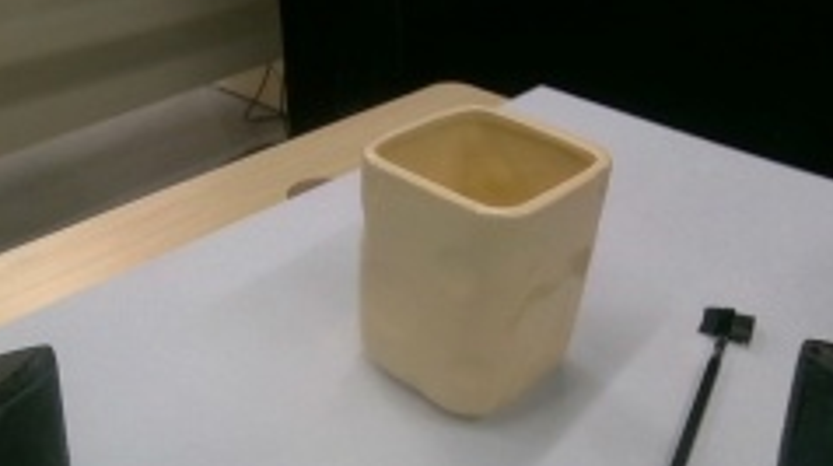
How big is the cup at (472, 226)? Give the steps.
Real size ≈ 13.4 cm
Opposite edges: (433, 401), (499, 111)
Size in pixels = √((499 − 433)² + (401 − 111)²) = 297 px
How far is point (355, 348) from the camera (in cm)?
38.2
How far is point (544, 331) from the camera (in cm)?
33.2
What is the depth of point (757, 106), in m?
0.852
